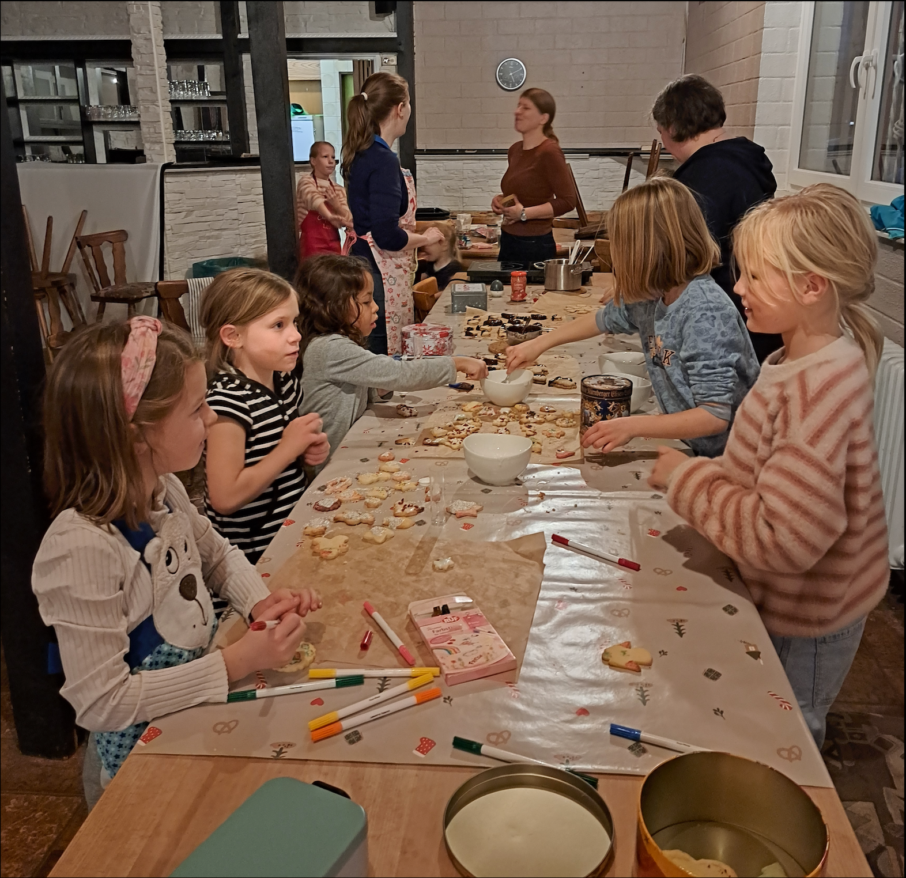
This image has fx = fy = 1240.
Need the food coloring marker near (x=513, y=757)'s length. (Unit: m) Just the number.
0.16
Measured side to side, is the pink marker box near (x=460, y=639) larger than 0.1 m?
No
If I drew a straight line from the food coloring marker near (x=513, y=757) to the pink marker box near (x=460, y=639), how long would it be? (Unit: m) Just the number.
0.21
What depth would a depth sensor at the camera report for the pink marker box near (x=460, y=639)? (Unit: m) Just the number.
1.47
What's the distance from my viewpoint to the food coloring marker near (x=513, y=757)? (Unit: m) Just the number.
1.29
